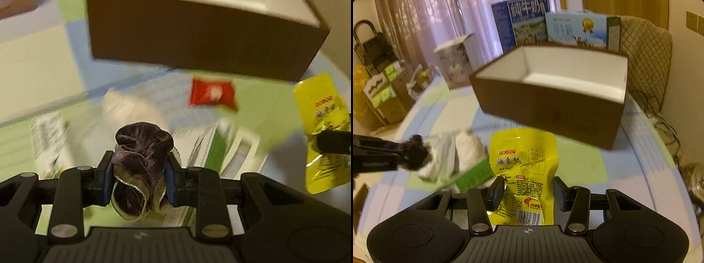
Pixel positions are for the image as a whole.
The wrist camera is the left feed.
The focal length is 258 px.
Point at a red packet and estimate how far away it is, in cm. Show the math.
Location: (212, 92)
Edges: (212, 105), (216, 80)
Span in pixels = √((216 - 212)² + (105 - 80)²) = 25 px
Actual span ≈ 3.4 cm
Distance = focal length × actual span / span in pixels = 258 × 3.4 / 25 = 35.1 cm
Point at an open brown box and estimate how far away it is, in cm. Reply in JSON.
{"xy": [202, 45], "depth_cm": 33.6}
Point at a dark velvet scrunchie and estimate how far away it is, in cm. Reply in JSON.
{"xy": [142, 148], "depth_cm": 14.1}
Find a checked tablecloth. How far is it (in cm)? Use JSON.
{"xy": [16, 69], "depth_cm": 36.1}
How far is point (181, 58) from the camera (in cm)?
35.9
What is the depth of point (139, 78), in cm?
36.2
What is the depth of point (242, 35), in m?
0.313
